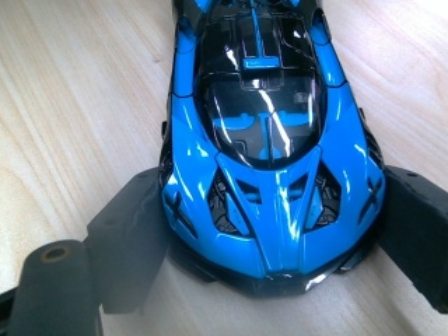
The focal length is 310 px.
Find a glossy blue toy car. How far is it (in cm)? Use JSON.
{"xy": [272, 178], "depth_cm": 8.8}
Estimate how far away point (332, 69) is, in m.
0.104
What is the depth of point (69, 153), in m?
0.122
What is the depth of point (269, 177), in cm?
8.9
